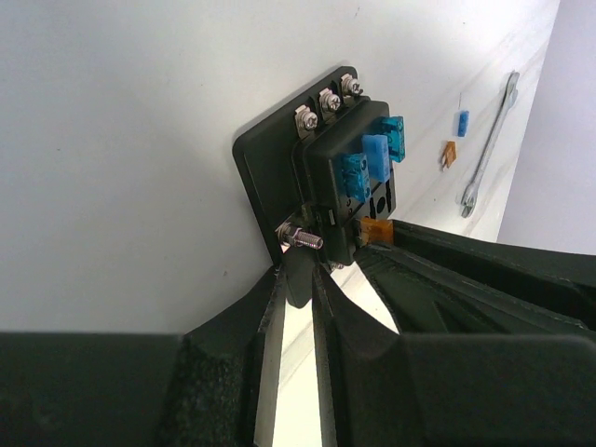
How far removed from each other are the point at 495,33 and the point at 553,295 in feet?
0.913

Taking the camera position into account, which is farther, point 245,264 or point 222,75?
point 245,264

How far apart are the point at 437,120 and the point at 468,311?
0.555 ft

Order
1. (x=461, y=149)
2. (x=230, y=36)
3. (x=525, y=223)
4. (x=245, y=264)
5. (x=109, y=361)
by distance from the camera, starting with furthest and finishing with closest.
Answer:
1. (x=525, y=223)
2. (x=461, y=149)
3. (x=245, y=264)
4. (x=230, y=36)
5. (x=109, y=361)

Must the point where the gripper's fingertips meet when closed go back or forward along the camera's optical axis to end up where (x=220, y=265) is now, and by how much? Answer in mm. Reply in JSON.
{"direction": "back", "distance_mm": 31}

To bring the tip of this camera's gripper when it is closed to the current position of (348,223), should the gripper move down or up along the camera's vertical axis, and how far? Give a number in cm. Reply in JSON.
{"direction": "up", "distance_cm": 1.9}

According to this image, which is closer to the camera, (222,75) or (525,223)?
(222,75)

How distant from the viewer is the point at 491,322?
109 millimetres

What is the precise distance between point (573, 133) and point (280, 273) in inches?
23.22

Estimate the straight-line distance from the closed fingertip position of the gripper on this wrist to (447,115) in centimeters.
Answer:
18.5

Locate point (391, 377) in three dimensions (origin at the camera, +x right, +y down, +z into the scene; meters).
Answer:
(0.009, 0.014, 0.033)

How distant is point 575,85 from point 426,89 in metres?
0.456

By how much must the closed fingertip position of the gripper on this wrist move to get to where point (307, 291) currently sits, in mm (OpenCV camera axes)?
(11, 10, 5)

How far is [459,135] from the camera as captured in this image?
292 mm

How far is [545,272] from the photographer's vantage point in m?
0.118

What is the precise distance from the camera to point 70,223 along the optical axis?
3.13 inches

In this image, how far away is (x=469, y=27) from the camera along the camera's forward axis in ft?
0.826

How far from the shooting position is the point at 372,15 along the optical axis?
0.154 metres

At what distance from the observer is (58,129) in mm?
73

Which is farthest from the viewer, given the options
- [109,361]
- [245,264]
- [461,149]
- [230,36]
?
[461,149]

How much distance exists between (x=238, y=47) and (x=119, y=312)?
80mm

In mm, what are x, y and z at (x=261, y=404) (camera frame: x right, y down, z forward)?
(-7, 36, 72)

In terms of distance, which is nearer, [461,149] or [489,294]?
[489,294]

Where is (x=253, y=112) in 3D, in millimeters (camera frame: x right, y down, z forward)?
(-13, -35, 112)

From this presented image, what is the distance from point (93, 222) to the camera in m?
0.083

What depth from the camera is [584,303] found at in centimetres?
11.2

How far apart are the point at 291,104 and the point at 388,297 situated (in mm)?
76
